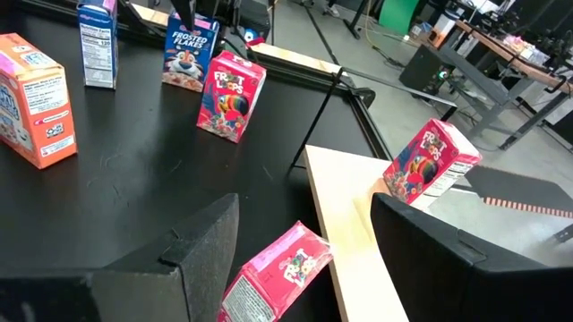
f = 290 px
### Please give the three-axis offset from the jaws to the red cereal box at (235, 76). A rough figure will do.
left 3 inches / up 1 inch / forward 13 inches

### How should I move, left or right, to get my gripper in line with the pink box at (440, 156)?
right

### Looking down the gripper's axis, how far ahead of the tips is the pink box at (440, 156)? A rough figure will do.
10 inches

